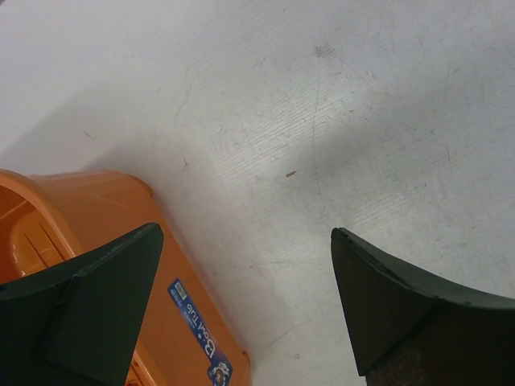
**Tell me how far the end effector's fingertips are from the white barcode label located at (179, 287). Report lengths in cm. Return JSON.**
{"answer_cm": 20.9}

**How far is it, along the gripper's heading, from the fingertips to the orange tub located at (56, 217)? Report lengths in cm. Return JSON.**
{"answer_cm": 4.7}

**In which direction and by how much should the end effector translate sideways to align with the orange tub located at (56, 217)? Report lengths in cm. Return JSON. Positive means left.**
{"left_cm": 13.9}

